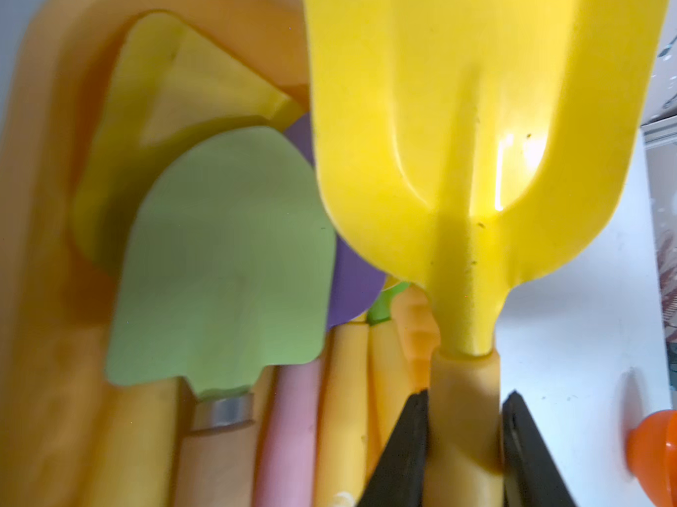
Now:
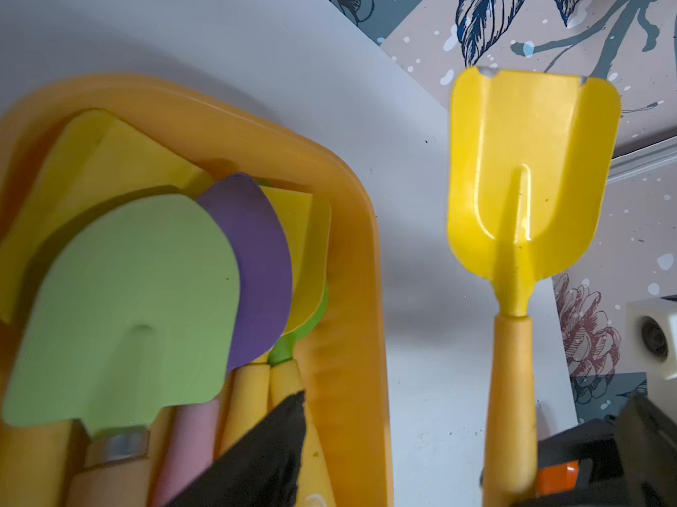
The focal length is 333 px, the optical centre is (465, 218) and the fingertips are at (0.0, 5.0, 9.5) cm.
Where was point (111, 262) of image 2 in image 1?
[202, 208]
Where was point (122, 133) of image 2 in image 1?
[197, 46]
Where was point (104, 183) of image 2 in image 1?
[185, 109]
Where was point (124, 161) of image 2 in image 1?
[204, 84]
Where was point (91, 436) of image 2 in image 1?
[197, 396]
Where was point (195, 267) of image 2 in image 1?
[287, 217]
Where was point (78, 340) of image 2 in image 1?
[177, 296]
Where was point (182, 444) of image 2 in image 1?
[285, 405]
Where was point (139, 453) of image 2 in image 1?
[243, 418]
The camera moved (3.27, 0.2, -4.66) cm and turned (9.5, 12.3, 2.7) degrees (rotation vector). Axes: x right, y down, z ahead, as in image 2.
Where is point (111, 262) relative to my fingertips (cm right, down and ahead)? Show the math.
In image 1: (202, 208)
Lens distortion: small
Corrected for the turn = (202, 208) rotated by (-9.5, -12.3, -2.7) degrees = (56, 286)
Shift in x = 56 - 111 = -55 px
Pixels from centre = 56 - 465 = -409 px
Depth = (focal length * move right - pixels from centre * move ahead) / shift = (333 * 3.27 - (-409) * (-4.66)) / (-55) = (1088.91 - 1905.94) / (-55) = -817.03 / (-55) = 14.9 cm
Right of the camera = (x - centre x) * depth / focal length = (111 - 465) * 14.9 / 333 = -15.8 cm
Down from the camera = (y - centre y) * depth / focal length = (262 - 218) * 14.9 / 333 = 2.0 cm
Offset = (right, down, depth) - fingertips = (-15.8, 2.0, 14.9) - (0.0, 5.0, 9.5) = (-15.8, -3.0, 5.4) cm
Between the fingers? no
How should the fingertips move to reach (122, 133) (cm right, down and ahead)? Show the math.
In image 1: (197, 46)
Lens distortion: small
Corrected for the turn = (197, 46) rotated by (-9.5, -12.3, -2.7) degrees = (73, 97)
Shift in x = 73 - 122 = -49 px
Pixels from centre = 73 - 465 = -392 px
Depth = (focal length * move right - pixels from centre * move ahead) / shift = (333 * 3.27 - (-392) * (-4.66)) / (-49) = (1088.91 - 1826.72) / (-49) = -737.81 / (-49) = 15.1 cm
Right of the camera ~ -15.7 cm
Down from the camera ~ -3.7 cm
Offset = (right, down, depth) - fingertips = (-15.7, -3.7, 15.1) - (0.0, 5.0, 9.5) = (-15.7, -8.7, 5.6) cm
Between the fingers? no
